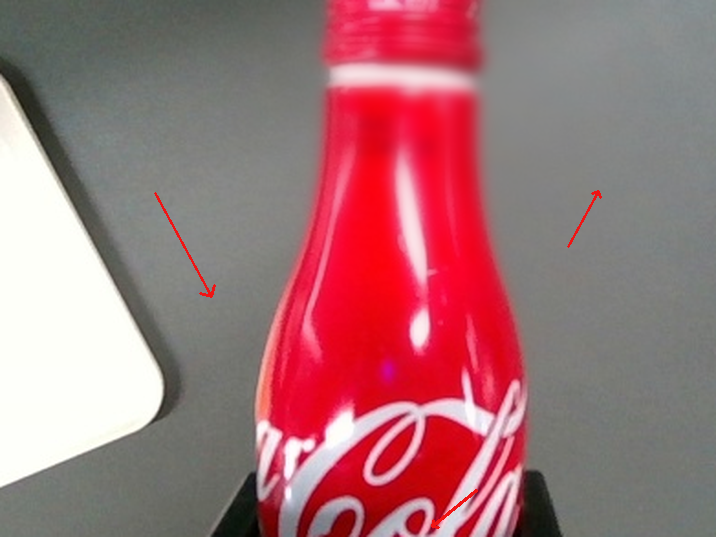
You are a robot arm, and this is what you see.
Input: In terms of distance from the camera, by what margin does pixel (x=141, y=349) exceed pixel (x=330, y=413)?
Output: 0.379 m
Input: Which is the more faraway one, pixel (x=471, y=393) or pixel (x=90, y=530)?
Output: pixel (x=90, y=530)
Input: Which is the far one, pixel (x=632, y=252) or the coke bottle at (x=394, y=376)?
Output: pixel (x=632, y=252)
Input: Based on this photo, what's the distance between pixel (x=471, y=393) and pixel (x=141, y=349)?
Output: 0.415 m
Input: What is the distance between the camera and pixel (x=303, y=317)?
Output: 0.117 m
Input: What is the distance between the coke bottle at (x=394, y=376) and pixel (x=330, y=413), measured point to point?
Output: 0.012 m
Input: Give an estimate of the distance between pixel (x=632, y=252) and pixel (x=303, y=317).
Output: 0.392 m
